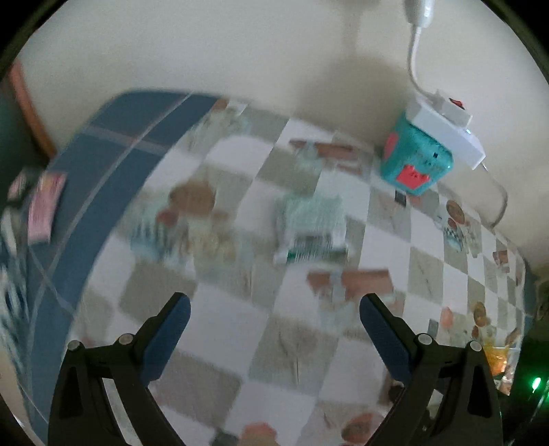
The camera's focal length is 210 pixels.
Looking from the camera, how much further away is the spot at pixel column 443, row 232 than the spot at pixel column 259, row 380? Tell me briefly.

Around 89 millimeters, I think.

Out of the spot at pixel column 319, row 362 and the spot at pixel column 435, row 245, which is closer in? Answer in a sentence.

The spot at pixel column 319, row 362 is the nearer one.

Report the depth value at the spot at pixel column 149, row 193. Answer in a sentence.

The depth is 202 millimeters.

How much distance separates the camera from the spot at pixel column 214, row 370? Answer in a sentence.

It's 144 millimeters away.

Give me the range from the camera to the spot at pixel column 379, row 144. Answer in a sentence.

The camera is 277 millimeters from the spot at pixel column 379, row 144.

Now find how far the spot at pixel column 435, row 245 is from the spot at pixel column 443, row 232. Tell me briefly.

Roughly 37 millimeters in a straight line.

